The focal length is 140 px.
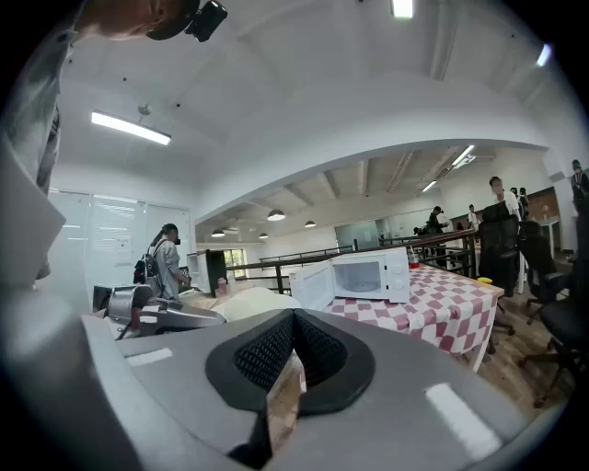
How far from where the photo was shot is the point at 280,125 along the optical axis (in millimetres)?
2022

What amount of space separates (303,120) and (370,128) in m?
1.052

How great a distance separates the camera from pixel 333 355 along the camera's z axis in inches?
2.50

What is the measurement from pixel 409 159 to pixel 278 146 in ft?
13.475

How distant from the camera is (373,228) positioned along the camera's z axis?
5.372m

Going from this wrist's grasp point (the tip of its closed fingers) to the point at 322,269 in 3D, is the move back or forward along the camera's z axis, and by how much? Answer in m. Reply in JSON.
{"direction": "forward", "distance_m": 0.665}

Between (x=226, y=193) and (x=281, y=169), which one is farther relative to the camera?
(x=226, y=193)

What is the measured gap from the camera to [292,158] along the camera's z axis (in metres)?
1.916

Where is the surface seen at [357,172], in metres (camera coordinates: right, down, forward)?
(2.155, -2.253, 4.343)

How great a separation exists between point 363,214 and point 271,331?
622.3 centimetres

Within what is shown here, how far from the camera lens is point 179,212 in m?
2.526

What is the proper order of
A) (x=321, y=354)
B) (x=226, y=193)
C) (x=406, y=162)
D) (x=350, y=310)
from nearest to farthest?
(x=321, y=354) < (x=350, y=310) < (x=226, y=193) < (x=406, y=162)

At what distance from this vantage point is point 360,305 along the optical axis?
0.654m

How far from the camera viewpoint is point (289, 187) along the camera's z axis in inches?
181.15

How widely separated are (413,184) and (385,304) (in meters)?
6.370

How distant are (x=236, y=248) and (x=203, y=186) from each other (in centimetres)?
312.2

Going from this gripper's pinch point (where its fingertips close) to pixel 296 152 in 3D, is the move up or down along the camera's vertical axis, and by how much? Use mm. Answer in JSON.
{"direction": "up", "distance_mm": 1327}

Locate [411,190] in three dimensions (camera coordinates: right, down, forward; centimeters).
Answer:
(493.3, -197.2, 472.8)

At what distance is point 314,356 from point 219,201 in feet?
9.885

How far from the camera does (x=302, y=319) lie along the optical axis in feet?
0.307

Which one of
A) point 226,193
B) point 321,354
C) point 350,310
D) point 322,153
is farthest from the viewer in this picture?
point 226,193

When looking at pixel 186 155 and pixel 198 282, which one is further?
pixel 186 155

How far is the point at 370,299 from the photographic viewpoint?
2.274 ft

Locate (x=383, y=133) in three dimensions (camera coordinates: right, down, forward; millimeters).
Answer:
(1166, -1375, 1411)

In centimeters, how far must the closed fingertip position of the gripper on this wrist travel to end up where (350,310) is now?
67.7

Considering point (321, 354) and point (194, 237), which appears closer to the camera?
point (321, 354)

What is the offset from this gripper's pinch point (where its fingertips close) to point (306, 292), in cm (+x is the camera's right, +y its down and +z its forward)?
(5.5, 19.5, 49.8)
